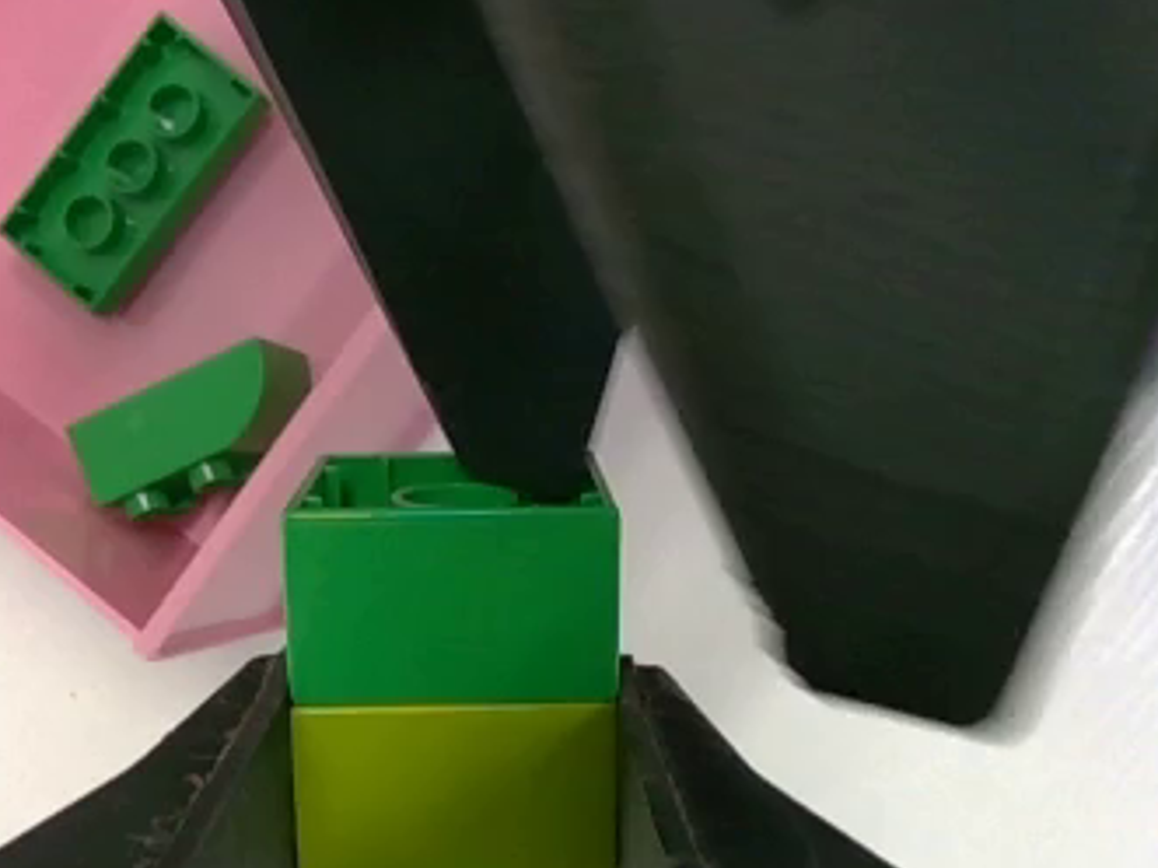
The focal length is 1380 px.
- If the arm must grab whichever item is horizontally nearer the right edge of the image, which does it take, the green brick @ (435, 589) or the green lego @ (173, 117)?
1) the green lego 2) the green brick
- 2
- Between the green lego @ (173, 117) and the green brick @ (435, 589), which would min() with key set to pixel x return, the green lego @ (173, 117) or the green brick @ (435, 589)?
1) the green lego 2) the green brick
- 1
- With depth measured from the camera, does `depth(the green brick @ (435, 589)) < depth(the green lego @ (173, 117))` hold?
1) no 2) yes
- 2
- If the green lego @ (173, 117) is ranked as more distant from the camera than the green brick @ (435, 589), is that ranking correct or wrong?
1) correct 2) wrong
- 1
